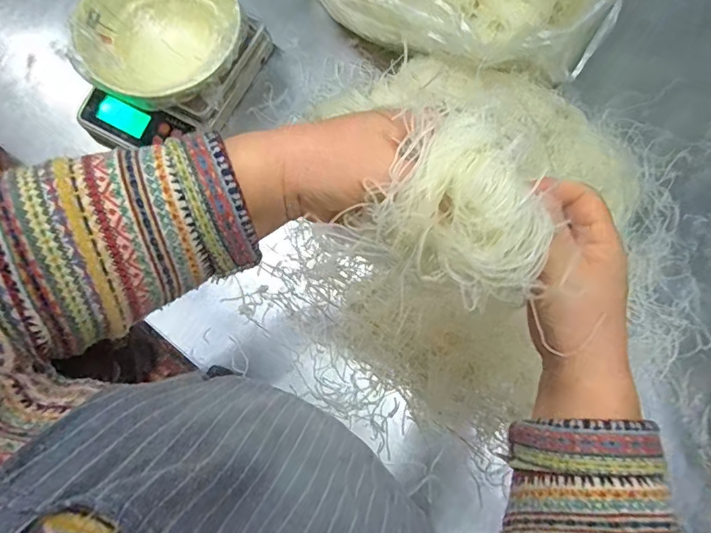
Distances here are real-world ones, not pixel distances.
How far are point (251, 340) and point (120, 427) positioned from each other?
31.6 centimetres

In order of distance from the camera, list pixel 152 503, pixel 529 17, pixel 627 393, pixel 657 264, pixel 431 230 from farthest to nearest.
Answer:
pixel 657 264, pixel 529 17, pixel 627 393, pixel 431 230, pixel 152 503

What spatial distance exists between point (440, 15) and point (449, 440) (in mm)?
432

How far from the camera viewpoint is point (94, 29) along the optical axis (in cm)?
52.0

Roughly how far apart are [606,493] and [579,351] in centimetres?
7.5

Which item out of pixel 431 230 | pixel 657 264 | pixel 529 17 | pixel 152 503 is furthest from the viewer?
pixel 657 264

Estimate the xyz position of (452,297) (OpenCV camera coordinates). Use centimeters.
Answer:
(10.2, 3.2, 49.2)

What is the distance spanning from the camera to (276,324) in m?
0.534

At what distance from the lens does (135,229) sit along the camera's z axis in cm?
24.6

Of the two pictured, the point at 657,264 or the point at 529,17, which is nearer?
the point at 529,17

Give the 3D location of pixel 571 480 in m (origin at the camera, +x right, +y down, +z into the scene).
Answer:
(0.120, 0.120, 0.263)

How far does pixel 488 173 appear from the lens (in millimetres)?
224

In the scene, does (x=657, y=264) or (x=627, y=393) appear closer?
(x=627, y=393)

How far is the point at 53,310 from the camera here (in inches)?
9.50

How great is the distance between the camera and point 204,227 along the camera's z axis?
259mm

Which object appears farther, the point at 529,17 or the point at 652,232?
the point at 652,232

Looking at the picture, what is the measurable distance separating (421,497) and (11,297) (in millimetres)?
411

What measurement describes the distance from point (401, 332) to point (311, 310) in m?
0.105

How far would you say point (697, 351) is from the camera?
0.513 metres

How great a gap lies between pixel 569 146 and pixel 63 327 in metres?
0.486

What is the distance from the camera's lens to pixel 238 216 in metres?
0.262

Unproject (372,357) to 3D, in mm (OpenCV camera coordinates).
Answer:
(18, 100, 516)

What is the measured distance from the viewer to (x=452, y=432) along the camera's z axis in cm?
49.8
